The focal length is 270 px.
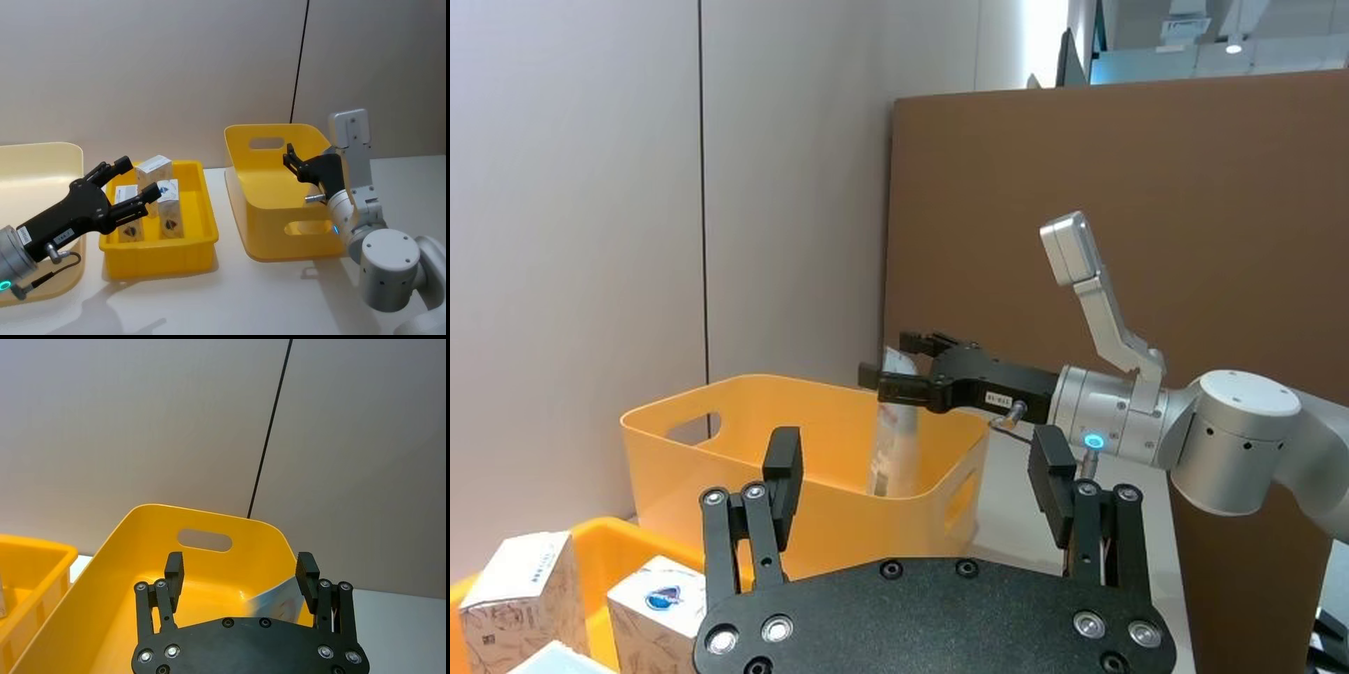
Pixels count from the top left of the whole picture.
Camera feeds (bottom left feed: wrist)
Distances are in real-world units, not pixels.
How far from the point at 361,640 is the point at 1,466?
566mm

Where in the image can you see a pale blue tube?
[275, 603]

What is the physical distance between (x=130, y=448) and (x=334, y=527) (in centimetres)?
33.1

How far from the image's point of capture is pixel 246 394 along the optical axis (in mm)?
350

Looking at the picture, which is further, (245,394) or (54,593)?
(245,394)

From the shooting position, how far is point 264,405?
1.167 ft

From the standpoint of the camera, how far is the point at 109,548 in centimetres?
28.5

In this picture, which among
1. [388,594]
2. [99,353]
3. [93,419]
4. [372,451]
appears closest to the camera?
[99,353]

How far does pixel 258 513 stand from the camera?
0.422m

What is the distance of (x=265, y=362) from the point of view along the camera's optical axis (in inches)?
13.19

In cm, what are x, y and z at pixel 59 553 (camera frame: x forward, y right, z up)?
(32.1, -19.4, -5.6)

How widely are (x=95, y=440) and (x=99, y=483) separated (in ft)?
0.200

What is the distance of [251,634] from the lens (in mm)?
113

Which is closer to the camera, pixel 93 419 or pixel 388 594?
pixel 93 419

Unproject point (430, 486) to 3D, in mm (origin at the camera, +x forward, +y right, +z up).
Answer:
(412, 313, 31)

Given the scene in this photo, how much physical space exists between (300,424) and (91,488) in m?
0.307

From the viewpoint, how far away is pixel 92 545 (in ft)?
1.428

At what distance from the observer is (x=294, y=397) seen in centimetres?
35.3
